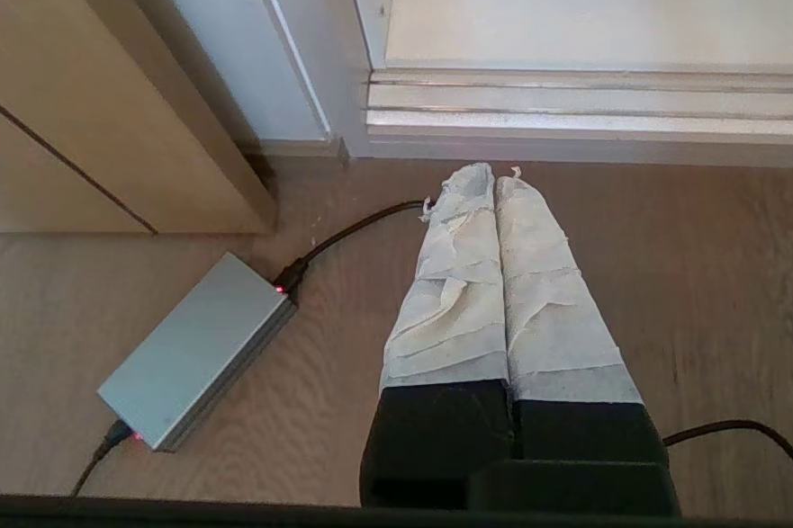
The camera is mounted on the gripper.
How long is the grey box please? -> Approx. 0.212 meters.
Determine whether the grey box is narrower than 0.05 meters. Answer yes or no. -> No.
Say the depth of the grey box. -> Approx. 0.649 meters.
